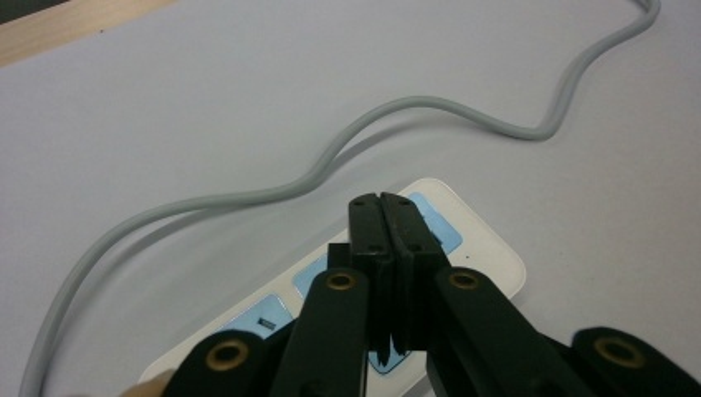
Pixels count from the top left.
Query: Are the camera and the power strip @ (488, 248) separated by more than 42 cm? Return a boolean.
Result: false
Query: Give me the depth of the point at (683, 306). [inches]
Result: roughly 7.3 in
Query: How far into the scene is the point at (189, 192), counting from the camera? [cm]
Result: roughly 21.7 cm
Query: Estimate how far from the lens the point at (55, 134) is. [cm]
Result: roughly 23.8 cm
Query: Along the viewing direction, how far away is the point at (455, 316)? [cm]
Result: roughly 6.1 cm
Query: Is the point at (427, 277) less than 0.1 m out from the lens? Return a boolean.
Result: true
